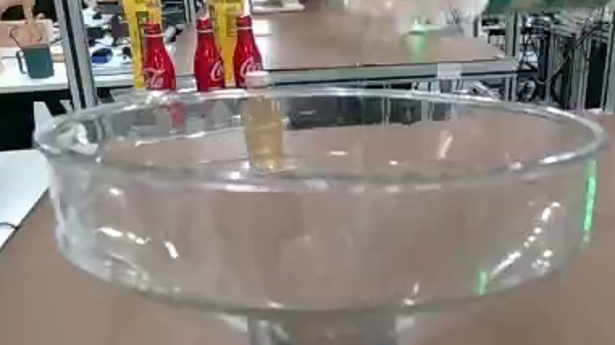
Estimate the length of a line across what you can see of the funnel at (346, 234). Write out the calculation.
Physical size ≈ 10.0 cm
Endpoints: (58, 234), (588, 234)
Size in pixels = 588 - 58 = 530 px
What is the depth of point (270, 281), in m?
0.10
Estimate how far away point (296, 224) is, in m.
0.10
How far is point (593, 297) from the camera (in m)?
0.73
